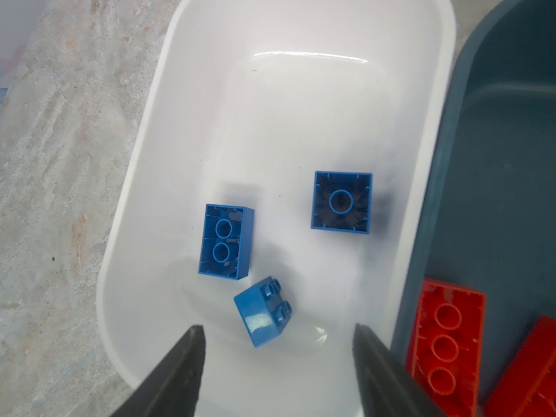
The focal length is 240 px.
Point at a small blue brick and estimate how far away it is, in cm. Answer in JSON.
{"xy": [263, 311], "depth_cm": 15.1}
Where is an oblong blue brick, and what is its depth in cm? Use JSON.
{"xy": [226, 245], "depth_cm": 17.9}
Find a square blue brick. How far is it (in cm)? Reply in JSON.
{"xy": [341, 202], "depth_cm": 14.0}
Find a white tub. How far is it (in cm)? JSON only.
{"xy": [307, 116], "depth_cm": 19.0}
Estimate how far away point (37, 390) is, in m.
0.234
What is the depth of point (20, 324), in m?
0.249
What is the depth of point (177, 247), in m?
0.201
